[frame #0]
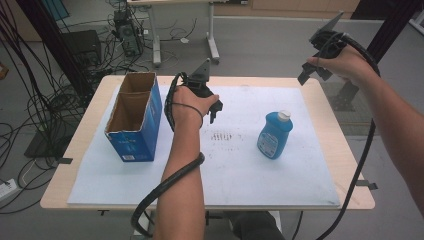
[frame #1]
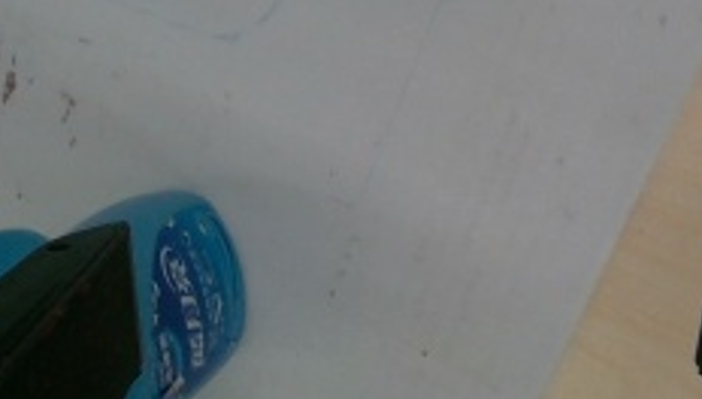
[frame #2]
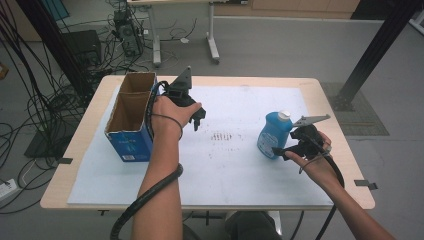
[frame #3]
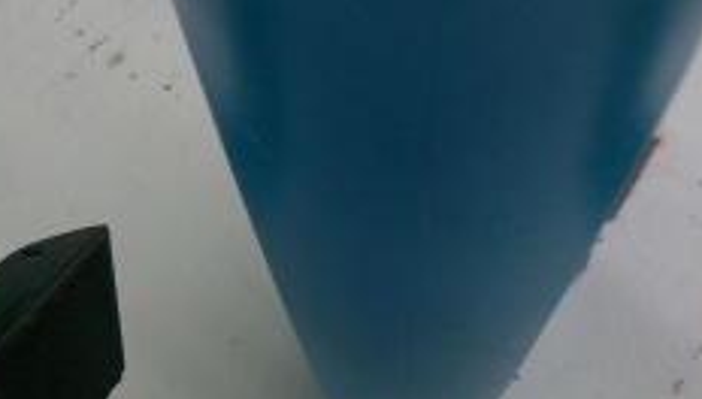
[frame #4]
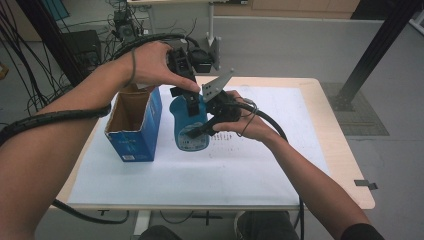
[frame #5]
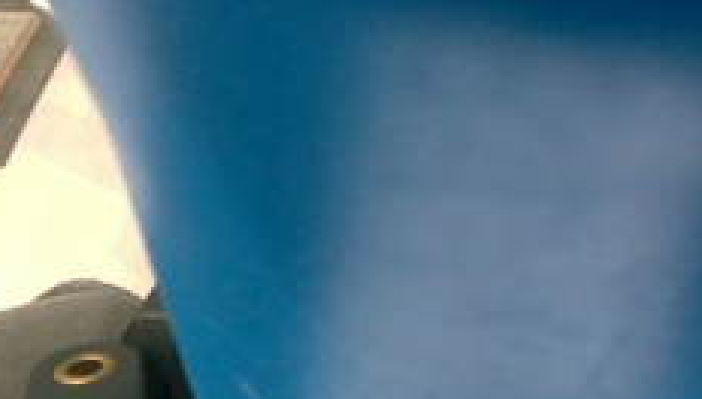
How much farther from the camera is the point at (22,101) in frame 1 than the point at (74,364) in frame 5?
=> 26.5 cm
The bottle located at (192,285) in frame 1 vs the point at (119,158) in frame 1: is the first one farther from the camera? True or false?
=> False
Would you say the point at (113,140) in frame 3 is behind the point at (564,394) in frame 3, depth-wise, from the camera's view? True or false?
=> True
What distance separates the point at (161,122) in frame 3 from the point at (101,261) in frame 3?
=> 12.6 cm
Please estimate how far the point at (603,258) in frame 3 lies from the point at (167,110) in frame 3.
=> 14.0 cm
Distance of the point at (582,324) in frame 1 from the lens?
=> 32.7 cm
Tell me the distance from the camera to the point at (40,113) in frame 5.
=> 148.4 cm
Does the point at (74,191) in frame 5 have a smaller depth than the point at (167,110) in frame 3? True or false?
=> False
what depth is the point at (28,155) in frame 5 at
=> 139.7 cm
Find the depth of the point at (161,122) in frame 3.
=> 20.9 cm
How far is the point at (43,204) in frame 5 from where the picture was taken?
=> 130.5 cm
